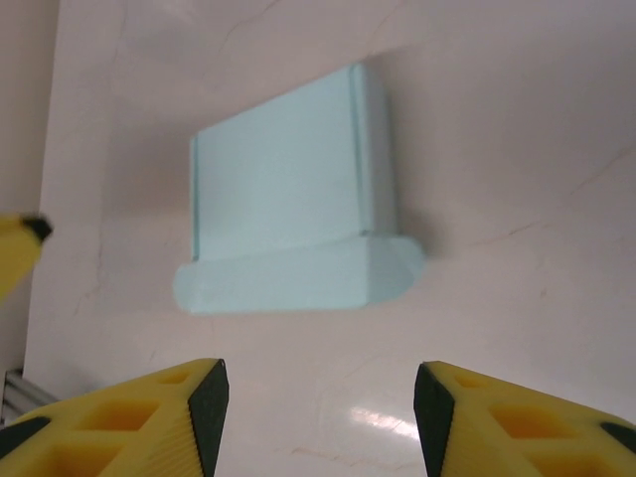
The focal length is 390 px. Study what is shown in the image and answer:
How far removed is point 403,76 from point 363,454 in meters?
0.245

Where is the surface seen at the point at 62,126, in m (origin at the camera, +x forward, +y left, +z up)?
(0.558, 0.367, 0.162)

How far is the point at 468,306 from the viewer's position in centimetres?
21.8

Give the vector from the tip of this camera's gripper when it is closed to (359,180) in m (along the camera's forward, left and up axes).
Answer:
(0.125, -0.023, 0.066)

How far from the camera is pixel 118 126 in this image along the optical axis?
0.463 meters

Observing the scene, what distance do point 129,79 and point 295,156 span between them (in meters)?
0.325

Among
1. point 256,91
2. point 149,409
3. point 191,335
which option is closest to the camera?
point 149,409

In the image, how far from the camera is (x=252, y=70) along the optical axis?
1.101 feet

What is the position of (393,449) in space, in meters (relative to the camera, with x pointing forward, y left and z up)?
(0.237, -0.047, -0.129)

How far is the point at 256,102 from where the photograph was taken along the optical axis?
329 mm

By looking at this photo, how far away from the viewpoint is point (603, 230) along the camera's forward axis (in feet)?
0.607

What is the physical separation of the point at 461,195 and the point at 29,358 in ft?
2.102

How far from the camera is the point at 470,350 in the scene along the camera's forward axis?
0.216 metres

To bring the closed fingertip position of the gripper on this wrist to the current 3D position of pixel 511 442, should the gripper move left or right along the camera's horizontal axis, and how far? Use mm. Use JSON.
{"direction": "right", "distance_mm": 28}

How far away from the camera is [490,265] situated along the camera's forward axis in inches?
8.40

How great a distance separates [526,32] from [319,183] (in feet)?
0.460

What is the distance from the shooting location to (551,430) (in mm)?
65

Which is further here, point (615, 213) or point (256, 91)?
point (256, 91)

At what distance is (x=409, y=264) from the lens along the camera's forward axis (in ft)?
0.732

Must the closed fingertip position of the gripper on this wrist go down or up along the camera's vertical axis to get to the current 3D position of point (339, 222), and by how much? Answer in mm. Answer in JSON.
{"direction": "up", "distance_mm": 43}

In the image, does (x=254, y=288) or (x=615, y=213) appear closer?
(x=615, y=213)

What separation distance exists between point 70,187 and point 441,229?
1.676 feet

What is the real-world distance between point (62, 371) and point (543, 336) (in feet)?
1.814

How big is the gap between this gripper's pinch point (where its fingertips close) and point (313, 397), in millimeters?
196

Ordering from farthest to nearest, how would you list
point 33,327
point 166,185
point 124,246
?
point 33,327 → point 124,246 → point 166,185

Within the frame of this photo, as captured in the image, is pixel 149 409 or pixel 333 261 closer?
pixel 149 409

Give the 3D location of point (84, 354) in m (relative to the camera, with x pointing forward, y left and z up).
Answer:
(0.469, 0.280, -0.140)
